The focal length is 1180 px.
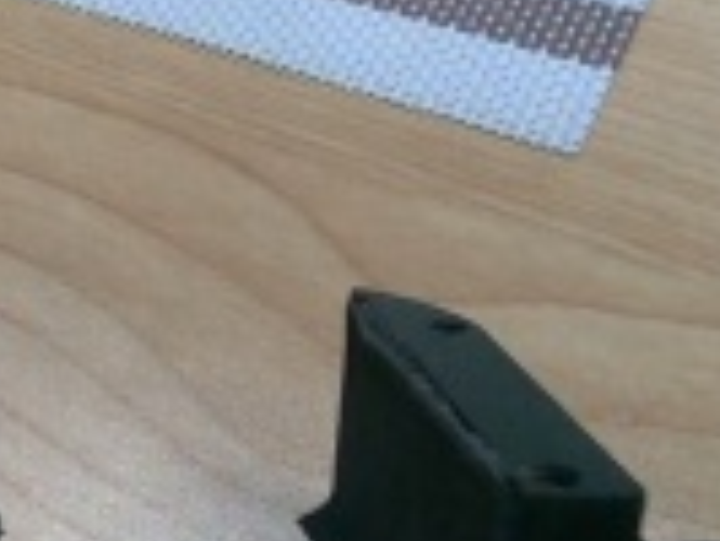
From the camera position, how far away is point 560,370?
135mm

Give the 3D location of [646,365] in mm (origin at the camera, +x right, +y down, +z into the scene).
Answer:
(29, 10, 136)

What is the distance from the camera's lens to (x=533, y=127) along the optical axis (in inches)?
6.05

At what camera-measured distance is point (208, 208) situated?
145 millimetres

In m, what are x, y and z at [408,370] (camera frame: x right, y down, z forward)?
(0.003, 0.007, 0.087)

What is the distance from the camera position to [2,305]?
13.5 centimetres

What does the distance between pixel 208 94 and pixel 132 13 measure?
0.019 meters

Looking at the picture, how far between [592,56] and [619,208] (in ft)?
0.077

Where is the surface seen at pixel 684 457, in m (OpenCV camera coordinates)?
(0.032, 0.019, 0.130)

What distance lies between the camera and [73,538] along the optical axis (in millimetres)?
120

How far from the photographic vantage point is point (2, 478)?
123mm

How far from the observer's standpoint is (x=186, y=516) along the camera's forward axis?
0.122m

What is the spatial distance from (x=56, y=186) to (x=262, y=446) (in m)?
0.044

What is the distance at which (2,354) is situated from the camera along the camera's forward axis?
13.2cm

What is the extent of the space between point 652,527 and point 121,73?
0.085m

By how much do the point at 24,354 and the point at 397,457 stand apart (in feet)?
0.199

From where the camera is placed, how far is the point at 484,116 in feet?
0.507
